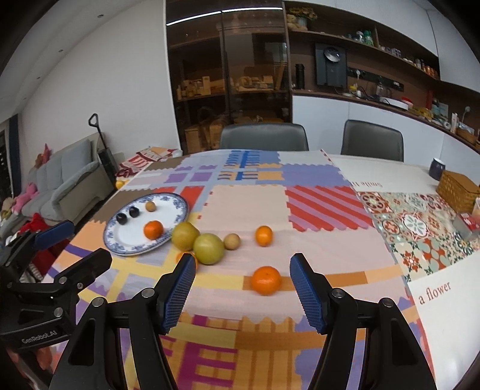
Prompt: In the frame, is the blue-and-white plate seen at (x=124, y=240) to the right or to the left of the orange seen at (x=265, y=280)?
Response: left

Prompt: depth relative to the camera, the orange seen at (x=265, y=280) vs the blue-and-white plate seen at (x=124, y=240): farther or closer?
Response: closer

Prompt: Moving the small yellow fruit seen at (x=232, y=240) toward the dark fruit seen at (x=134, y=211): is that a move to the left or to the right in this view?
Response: left

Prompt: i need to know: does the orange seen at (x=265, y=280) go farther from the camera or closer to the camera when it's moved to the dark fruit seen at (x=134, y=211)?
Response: farther

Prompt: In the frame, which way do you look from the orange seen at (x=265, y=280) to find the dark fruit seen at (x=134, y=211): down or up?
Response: up

